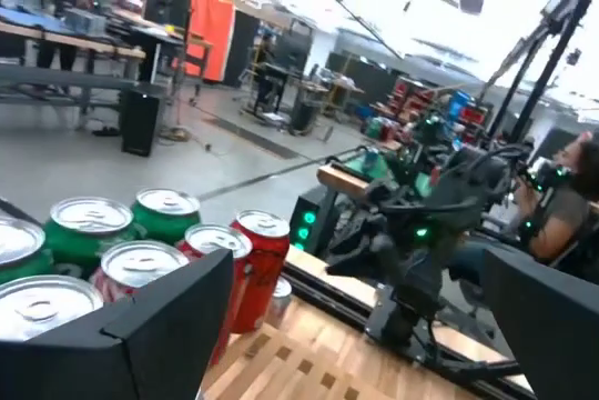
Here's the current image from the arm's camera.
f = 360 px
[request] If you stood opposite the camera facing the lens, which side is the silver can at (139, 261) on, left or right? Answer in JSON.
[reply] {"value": "right"}
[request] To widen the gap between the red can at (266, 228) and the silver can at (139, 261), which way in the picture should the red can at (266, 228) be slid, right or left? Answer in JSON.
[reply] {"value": "right"}
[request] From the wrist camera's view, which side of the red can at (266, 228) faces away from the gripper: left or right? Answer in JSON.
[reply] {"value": "left"}
